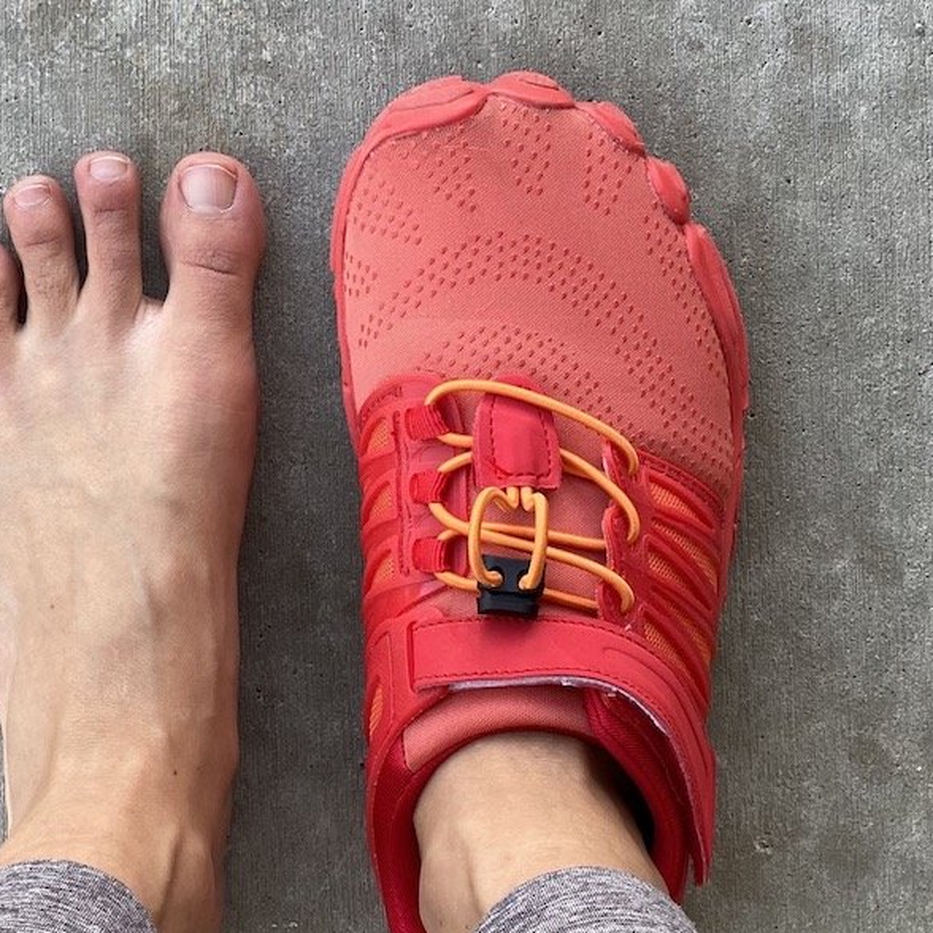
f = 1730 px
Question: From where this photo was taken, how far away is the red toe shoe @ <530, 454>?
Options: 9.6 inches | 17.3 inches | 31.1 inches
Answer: 17.3 inches

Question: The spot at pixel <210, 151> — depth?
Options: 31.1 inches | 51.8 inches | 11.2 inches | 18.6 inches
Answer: 18.6 inches

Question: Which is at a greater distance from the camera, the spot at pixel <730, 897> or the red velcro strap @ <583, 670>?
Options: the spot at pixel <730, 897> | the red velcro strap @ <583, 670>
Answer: the spot at pixel <730, 897>

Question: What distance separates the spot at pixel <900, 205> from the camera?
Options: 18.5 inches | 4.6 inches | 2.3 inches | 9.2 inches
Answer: 18.5 inches

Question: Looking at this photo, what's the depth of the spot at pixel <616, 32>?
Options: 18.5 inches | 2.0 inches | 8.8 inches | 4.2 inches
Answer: 18.5 inches

